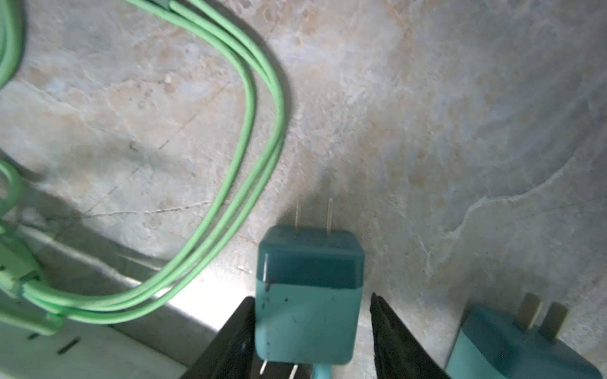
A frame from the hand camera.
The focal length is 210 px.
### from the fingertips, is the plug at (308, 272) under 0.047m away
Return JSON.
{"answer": true}

